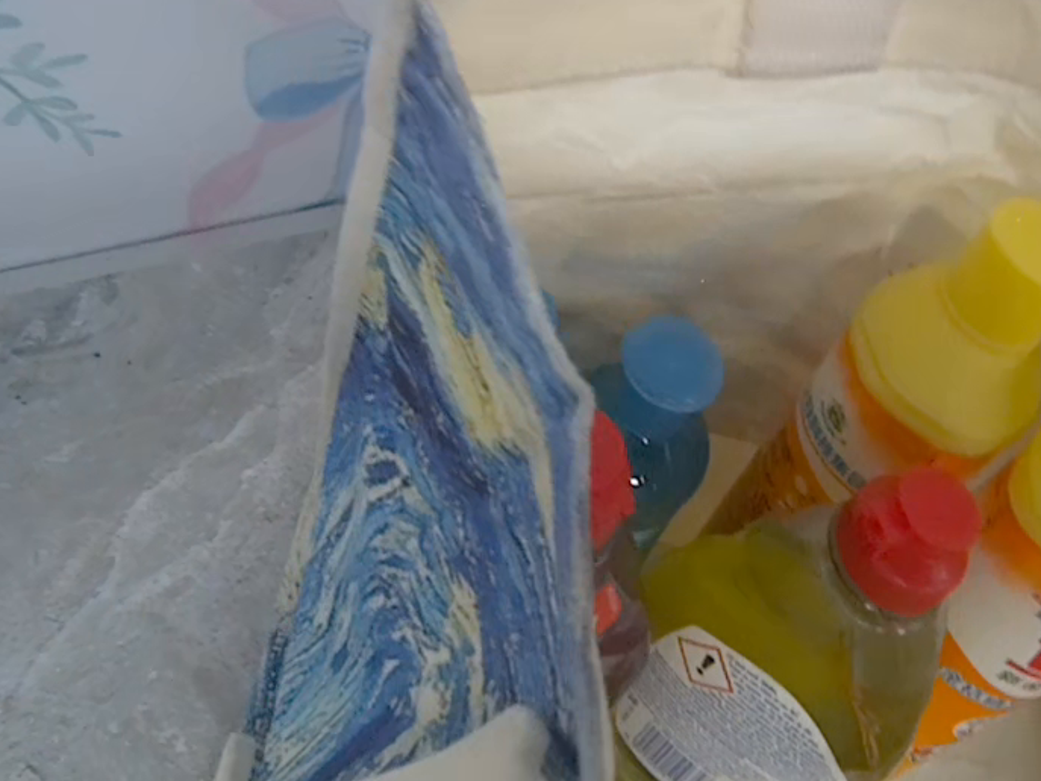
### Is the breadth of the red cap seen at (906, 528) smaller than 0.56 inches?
Nope.

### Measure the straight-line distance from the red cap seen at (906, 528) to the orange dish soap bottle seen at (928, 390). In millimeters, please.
My estimate is 44 millimeters.

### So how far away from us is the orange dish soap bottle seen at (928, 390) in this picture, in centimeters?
Approximately 27.2 centimeters.

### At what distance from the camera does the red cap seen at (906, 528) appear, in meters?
About 0.241 meters.

